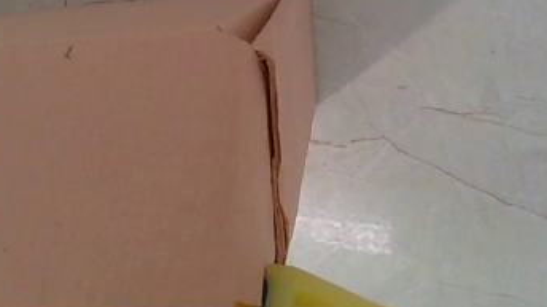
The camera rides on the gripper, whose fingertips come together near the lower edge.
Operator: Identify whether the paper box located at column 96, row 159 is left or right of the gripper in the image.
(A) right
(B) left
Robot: B
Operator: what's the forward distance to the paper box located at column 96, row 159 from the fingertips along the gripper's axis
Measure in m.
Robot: 0.009 meters
